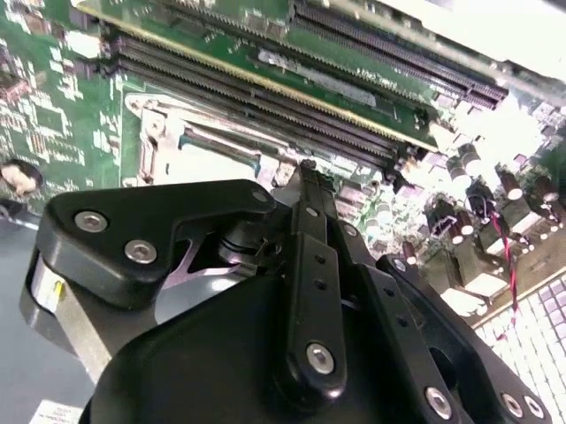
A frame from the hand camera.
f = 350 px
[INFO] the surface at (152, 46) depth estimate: 14.6 cm.
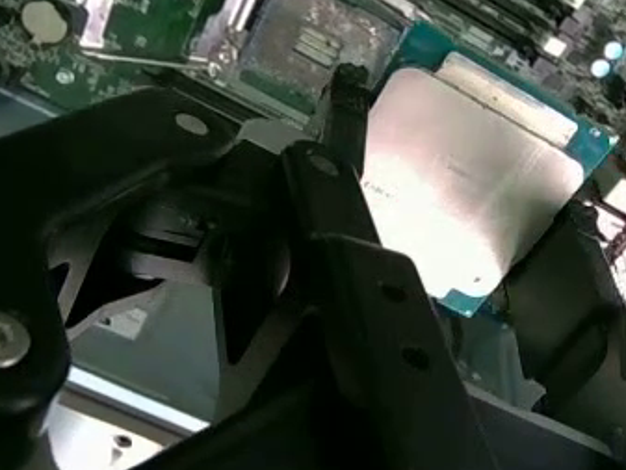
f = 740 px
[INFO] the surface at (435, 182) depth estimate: 14.2 cm.
